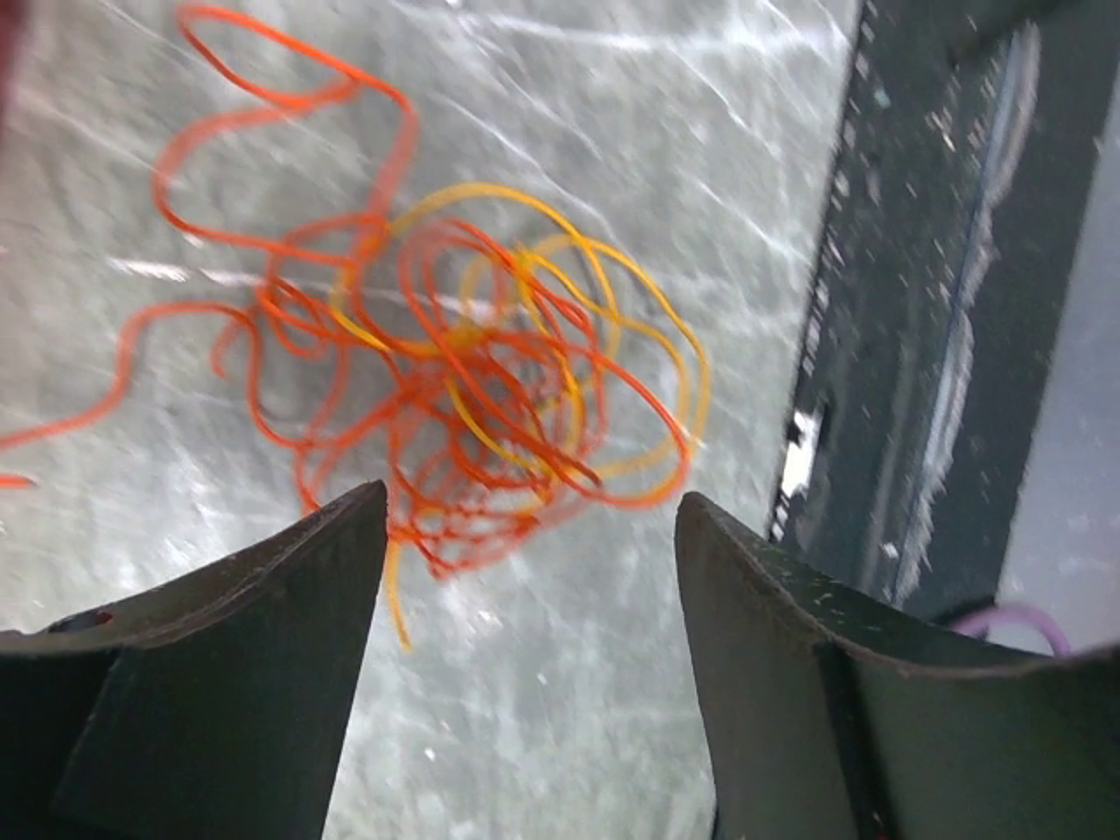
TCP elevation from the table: 0.067 meters
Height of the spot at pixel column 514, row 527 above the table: 0.000 meters
